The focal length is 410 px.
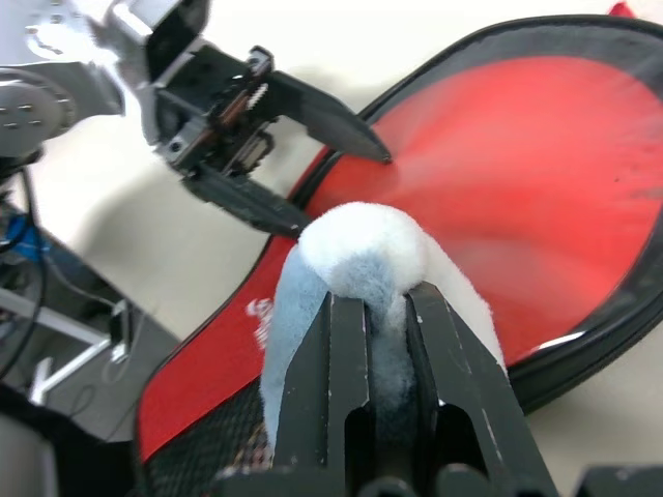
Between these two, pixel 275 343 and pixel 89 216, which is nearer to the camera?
pixel 275 343

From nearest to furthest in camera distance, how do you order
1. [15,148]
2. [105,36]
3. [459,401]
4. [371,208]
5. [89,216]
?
[459,401] < [371,208] < [105,36] < [15,148] < [89,216]

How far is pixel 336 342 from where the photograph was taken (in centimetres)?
6.9

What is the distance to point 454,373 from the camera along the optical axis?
64mm

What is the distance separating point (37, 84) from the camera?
20.8 centimetres

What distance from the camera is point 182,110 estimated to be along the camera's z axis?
0.606 feet

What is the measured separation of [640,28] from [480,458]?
0.592ft

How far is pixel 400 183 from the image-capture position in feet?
0.63

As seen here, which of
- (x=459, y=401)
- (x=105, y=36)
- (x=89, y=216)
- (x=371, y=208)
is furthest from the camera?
(x=89, y=216)

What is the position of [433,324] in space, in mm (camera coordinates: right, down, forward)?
(19, 14, 72)

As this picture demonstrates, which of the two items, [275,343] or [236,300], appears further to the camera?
[236,300]

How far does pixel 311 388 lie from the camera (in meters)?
0.06

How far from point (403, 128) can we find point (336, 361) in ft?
0.54

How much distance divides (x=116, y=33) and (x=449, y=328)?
0.17 metres

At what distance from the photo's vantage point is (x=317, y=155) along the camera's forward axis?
0.760 ft

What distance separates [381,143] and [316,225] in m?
0.11

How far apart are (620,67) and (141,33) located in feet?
0.60

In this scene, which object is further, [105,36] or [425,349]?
[105,36]

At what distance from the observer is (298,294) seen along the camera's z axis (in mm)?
94

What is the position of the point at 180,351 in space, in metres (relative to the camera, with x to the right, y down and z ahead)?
(-0.074, 0.053, 0.208)

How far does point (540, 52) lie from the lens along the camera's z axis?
178 mm

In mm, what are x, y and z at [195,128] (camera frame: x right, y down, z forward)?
(-59, -54, 184)

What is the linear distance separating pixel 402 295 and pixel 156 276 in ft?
0.76
